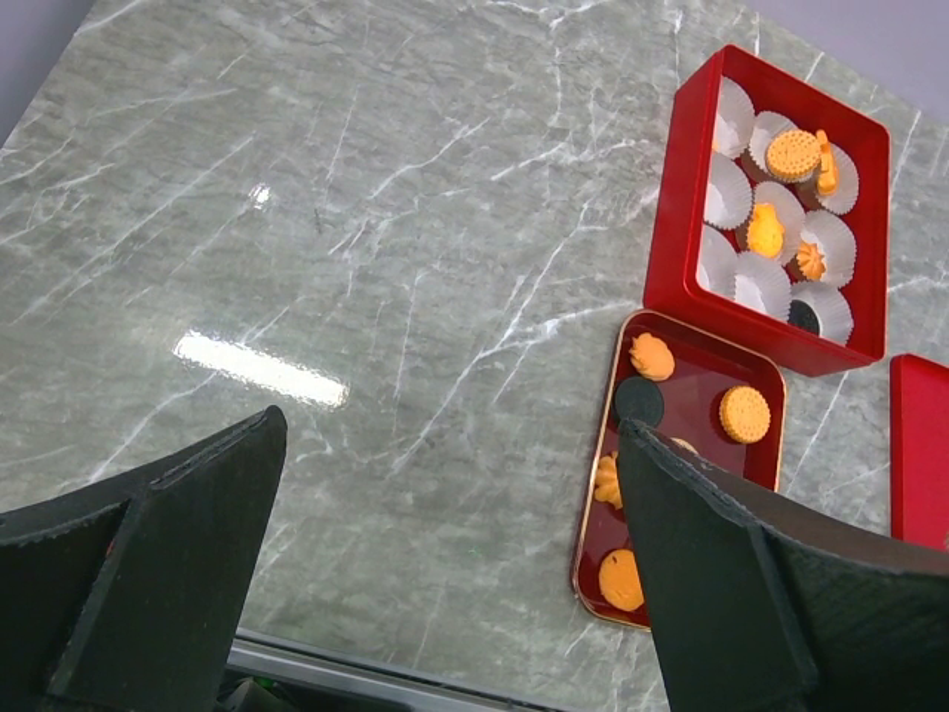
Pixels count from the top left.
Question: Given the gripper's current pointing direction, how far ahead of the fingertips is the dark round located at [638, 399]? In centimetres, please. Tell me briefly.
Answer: Estimated 18.5 cm.

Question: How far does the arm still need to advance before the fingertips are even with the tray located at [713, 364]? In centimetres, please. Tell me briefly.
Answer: That'd be 23.7 cm.

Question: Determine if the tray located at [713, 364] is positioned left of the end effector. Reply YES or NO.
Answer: NO

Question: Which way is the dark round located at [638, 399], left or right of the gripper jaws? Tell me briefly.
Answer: The dark round located at [638, 399]? right.

